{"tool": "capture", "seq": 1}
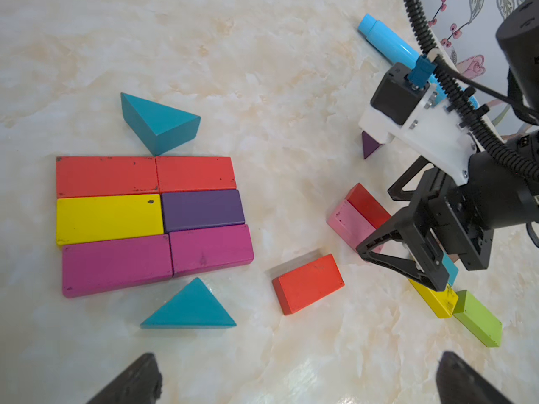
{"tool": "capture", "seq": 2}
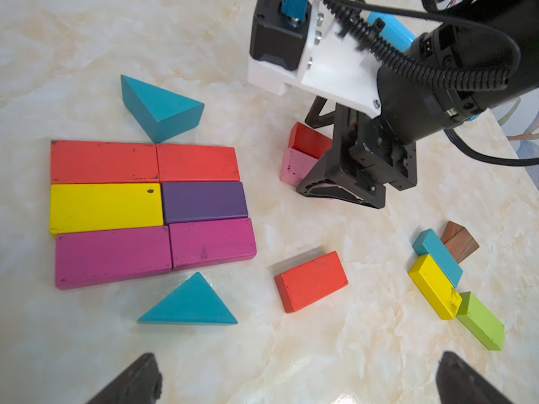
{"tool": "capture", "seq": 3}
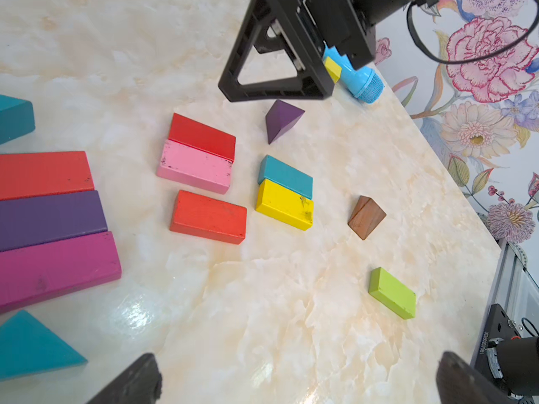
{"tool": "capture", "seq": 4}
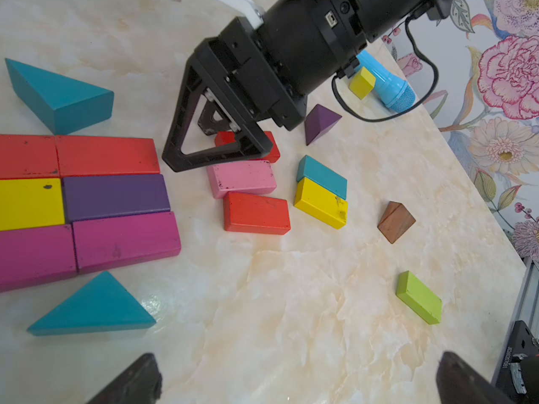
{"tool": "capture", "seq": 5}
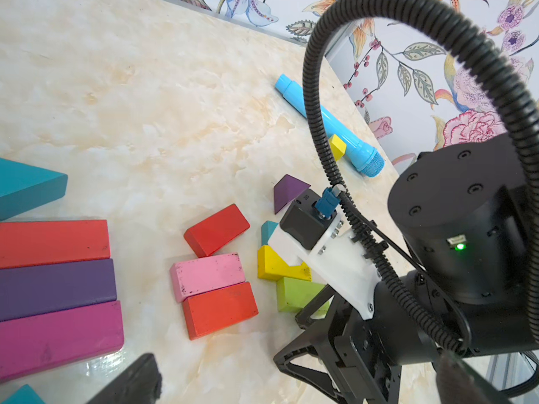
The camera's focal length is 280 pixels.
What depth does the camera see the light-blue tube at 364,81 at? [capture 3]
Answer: 45.6 centimetres
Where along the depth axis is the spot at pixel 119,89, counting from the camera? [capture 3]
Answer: 27.4 centimetres
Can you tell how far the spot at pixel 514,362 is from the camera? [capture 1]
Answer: 30.7 centimetres
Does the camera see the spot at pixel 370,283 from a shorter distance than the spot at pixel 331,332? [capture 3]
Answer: nope
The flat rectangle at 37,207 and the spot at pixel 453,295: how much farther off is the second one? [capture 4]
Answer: 18.3 centimetres
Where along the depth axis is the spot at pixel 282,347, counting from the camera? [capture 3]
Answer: 23.8 centimetres
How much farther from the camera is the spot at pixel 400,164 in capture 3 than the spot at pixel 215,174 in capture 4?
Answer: 21.9 centimetres
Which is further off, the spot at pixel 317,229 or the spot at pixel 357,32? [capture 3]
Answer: the spot at pixel 317,229
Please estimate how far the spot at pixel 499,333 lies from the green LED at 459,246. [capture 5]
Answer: 6.5 centimetres
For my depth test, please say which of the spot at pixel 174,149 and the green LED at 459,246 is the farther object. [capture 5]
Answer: the spot at pixel 174,149
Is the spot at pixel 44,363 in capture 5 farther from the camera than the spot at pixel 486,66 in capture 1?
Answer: nope
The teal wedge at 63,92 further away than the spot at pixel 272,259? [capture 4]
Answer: nope
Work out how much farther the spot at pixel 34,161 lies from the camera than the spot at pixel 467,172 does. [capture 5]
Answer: 11.8 centimetres
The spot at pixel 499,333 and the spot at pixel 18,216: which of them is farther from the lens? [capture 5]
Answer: the spot at pixel 18,216
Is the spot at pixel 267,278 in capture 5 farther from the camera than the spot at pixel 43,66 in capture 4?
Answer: yep
